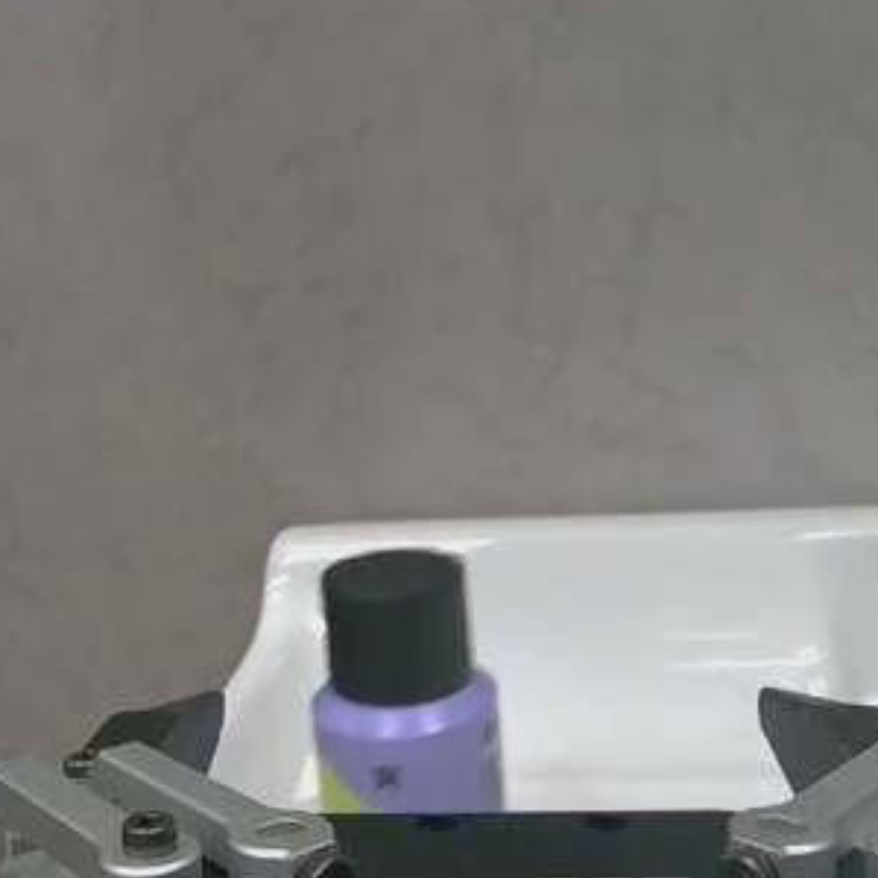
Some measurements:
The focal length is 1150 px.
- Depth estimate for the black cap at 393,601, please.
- 257 mm
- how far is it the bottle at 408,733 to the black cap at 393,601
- 29 mm
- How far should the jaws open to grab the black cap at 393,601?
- 31 mm
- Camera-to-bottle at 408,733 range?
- 255 mm
